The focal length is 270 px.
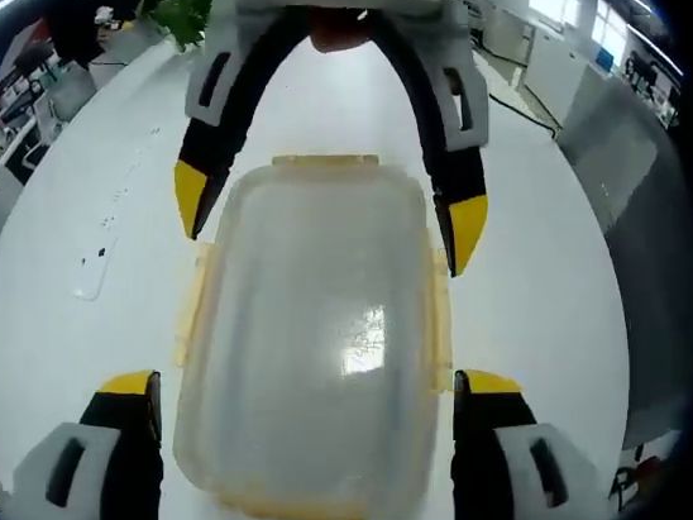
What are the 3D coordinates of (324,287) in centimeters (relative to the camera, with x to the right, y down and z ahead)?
(-1.4, 1.8, 17.5)

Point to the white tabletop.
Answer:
(62, 299)

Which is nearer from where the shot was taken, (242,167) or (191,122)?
(191,122)

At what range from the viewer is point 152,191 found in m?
0.24

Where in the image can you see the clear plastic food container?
[312, 338]

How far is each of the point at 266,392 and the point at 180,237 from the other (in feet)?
0.53

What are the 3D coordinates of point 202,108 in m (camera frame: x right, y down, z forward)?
(-0.064, -0.069, 0.095)

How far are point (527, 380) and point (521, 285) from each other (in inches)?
3.17

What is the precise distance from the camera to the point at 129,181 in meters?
0.25

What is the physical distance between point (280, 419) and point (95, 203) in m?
0.36

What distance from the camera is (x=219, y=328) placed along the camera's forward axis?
0.535ft

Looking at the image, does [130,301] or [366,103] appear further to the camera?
[366,103]

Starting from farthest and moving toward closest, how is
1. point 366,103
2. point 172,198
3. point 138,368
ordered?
point 366,103 > point 172,198 > point 138,368

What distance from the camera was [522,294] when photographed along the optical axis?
7.54 inches

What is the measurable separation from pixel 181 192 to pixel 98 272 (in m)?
0.19

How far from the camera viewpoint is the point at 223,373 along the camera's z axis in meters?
0.15

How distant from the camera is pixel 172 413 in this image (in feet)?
0.45

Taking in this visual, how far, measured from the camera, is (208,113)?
0.10m

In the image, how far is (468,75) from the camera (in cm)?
8.1
